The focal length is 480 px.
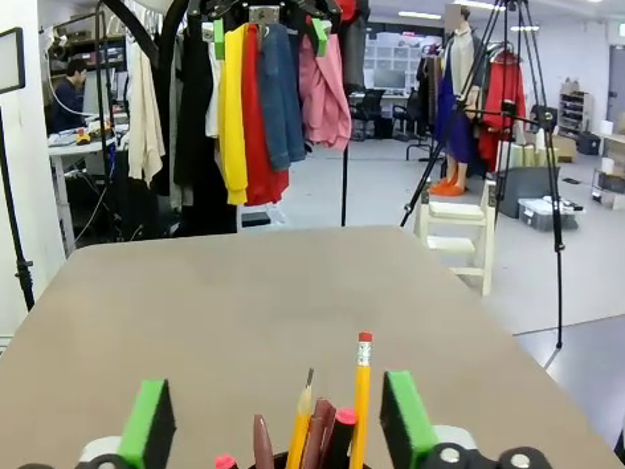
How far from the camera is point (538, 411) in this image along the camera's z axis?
0.402m

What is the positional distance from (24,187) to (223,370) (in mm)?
1539

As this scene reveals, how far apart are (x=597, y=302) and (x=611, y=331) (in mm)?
333

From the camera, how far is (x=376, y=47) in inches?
214.54

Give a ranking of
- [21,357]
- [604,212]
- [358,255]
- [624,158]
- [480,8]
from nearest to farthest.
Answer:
1. [21,357]
2. [358,255]
3. [604,212]
4. [624,158]
5. [480,8]

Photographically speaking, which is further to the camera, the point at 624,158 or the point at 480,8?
the point at 480,8

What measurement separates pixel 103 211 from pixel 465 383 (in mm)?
3261

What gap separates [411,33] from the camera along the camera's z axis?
5330 mm

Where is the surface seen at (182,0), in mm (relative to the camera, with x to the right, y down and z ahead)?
(-160, -300, 547)

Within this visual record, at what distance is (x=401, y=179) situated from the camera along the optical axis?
4.951 m

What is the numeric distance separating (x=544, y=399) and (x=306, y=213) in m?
3.295

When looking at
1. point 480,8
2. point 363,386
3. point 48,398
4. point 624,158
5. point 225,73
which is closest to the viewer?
point 363,386

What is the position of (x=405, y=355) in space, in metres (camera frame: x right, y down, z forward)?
(0.102, 0.129, 0.500)

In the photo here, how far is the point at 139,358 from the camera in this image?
0.484 m

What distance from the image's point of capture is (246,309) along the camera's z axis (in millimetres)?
593

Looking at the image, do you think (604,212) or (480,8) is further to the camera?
(480,8)

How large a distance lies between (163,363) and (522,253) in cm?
320.2

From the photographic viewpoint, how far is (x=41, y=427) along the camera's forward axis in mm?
368

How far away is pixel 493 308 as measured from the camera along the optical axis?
248.5 centimetres

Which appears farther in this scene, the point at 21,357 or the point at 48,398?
the point at 21,357

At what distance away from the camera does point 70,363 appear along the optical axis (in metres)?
0.468

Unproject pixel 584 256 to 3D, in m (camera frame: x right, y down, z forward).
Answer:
(2.015, 0.138, 3.162)

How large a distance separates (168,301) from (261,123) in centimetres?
123.6
